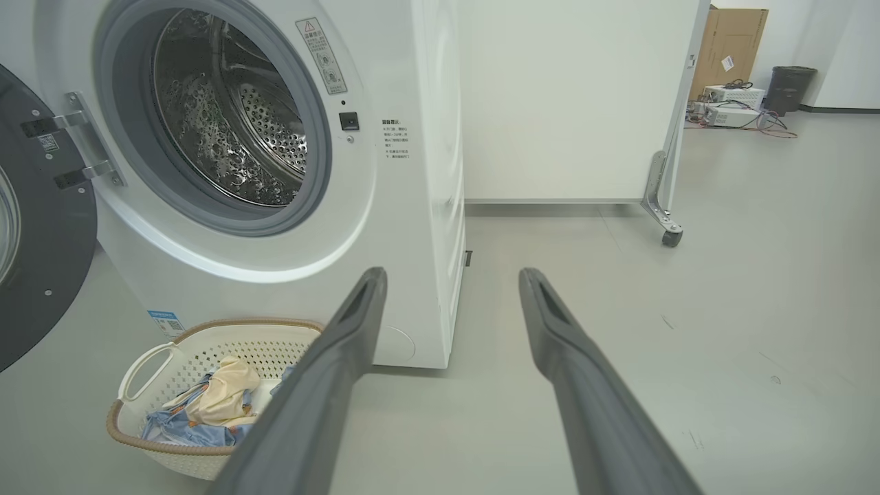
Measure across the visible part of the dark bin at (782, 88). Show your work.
Actual size ~ 21.6 cm
Edges: (770, 86), (803, 93)
Apparent size = sqrt((803 - 770)**2 + (93 - 86)**2) = 34 px
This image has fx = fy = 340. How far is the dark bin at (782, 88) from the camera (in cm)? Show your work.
Depth = focal length * actual size / apparent size = 340 * 21.6 / 34 = 216.0 cm
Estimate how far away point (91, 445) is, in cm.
54.5
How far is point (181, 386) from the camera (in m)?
0.546
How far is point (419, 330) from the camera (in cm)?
55.5
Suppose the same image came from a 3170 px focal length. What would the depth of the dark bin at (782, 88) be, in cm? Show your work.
Depth = focal length * actual size / apparent size = 3170 * 21.6 / 34 = 2013.9 cm
